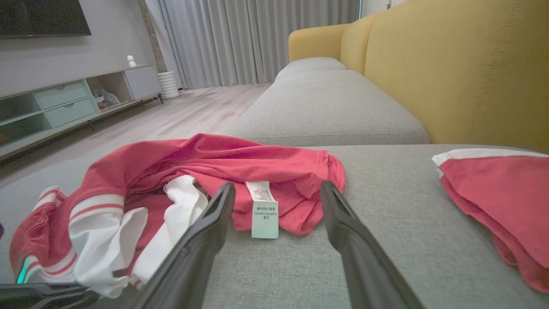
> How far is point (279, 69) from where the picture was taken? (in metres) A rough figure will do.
Roughly 3.33 metres.
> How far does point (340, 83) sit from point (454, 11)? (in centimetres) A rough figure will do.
About 46 centimetres.
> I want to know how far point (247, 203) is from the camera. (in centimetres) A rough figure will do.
Estimated at 19 centimetres.
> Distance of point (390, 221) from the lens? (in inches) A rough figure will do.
About 8 inches from the camera.
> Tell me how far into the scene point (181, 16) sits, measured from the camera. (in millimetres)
Somewhere near 3172 millimetres.
